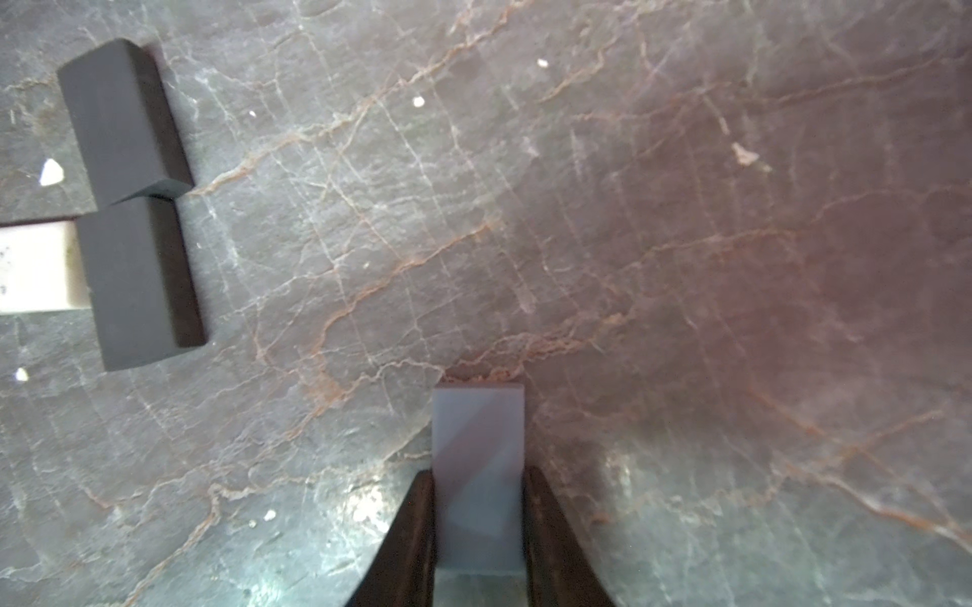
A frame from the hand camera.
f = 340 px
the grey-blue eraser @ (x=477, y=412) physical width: 2.3 centimetres
